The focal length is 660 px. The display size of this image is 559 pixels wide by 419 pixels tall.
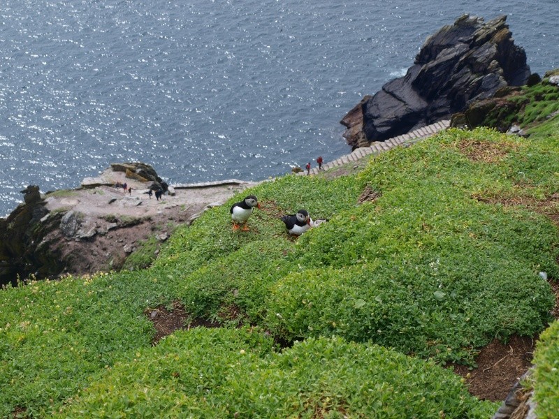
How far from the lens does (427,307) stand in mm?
14242

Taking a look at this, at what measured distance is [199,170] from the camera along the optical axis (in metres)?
62.7

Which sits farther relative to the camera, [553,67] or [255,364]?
[553,67]

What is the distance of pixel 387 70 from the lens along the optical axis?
7419cm

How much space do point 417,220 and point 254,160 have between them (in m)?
46.9

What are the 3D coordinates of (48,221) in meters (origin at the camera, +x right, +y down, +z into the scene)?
(-14.01, 0.74, 39.91)

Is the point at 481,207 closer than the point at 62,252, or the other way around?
the point at 481,207

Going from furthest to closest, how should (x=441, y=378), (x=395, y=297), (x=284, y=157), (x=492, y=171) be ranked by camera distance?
(x=284, y=157) > (x=492, y=171) > (x=395, y=297) > (x=441, y=378)

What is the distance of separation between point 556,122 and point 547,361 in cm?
2719

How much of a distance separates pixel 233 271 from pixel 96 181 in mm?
31836

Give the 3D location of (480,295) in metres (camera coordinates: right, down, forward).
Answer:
(4.42, 1.90, 14.48)

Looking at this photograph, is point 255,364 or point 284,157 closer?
point 255,364

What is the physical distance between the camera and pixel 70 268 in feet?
122

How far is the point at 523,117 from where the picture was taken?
39.3m

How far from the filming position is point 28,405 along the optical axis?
45.2 ft

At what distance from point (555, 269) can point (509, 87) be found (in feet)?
104

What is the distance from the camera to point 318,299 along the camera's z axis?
14953mm

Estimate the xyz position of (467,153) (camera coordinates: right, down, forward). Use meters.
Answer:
(6.52, -1.95, 22.84)

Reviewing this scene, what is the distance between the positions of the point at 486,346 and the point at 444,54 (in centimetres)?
5337

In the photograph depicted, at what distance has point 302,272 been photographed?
667 inches

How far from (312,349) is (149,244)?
21217 millimetres

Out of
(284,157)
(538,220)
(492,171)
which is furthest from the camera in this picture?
(284,157)

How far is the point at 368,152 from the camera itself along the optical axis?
164 feet
